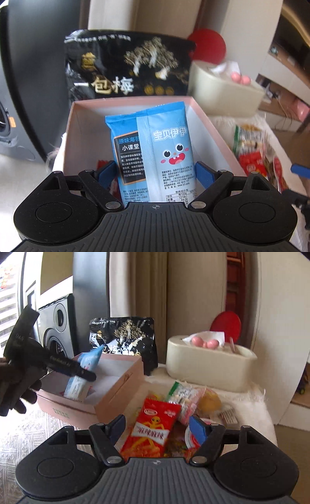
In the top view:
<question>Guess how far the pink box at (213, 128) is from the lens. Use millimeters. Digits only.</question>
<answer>205</answer>
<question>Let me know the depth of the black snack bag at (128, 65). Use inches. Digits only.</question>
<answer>9.3</answer>
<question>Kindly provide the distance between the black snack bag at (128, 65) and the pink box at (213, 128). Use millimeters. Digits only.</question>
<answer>176</answer>
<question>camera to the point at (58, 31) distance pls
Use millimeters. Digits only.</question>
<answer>240</answer>
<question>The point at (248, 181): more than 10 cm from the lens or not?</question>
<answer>No.</answer>
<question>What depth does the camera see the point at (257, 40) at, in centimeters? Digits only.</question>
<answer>67.8</answer>
